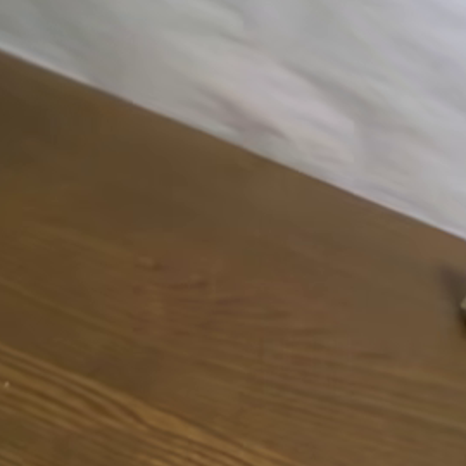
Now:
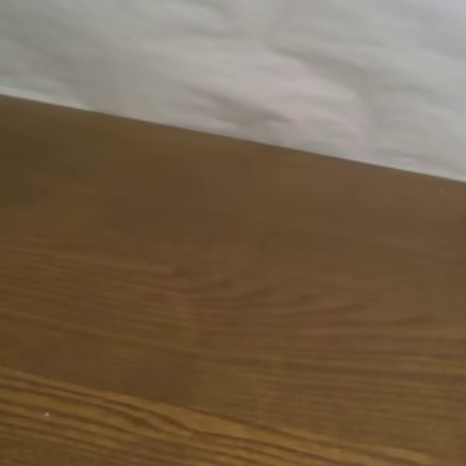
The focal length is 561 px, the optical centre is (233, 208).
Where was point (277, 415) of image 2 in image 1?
[234, 425]
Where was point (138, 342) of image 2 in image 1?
[109, 328]
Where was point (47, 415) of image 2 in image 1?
[7, 385]
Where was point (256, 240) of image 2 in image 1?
[237, 249]
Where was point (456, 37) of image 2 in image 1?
[463, 90]
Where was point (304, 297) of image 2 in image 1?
[276, 314]
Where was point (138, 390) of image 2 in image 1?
[102, 377]
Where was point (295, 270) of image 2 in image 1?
[271, 285]
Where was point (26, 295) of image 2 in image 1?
[2, 260]
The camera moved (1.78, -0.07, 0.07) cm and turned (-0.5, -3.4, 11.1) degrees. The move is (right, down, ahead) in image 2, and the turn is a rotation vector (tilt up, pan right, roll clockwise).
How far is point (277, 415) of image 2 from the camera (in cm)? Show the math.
Match in image 1: (234, 425)
Lens distortion: small
Corrected for the turn = (234, 425) rotated by (0.5, 3.4, -11.1) degrees = (308, 413)
Parallax in x = 308 - 277 = 31 px
Pixels from centre = 308 - 233 = 75 px
Depth = (focal length * move right - pixels from centre * move ahead) / parallax = (561 * 1.78 - 75 * 0.07) / 31 = (998.58 - 5.25) / 31 = 993.33 / 31 = 32.0 cm
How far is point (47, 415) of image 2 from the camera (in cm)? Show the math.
Match in image 1: (7, 385)
Lens distortion: small
Corrected for the turn = (7, 385) rotated by (0.5, 3.4, -11.1) degrees = (82, 412)
Parallax in x = 82 - 47 = 35 px
Pixels from centre = 82 - 233 = -151 px
Depth = (focal length * move right - pixels from centre * move ahead) / parallax = (561 * 1.78 - (-151) * 0.07) / 35 = (998.58 - (-10.57)) / 35 = 1009.15 / 35 = 28.8 cm
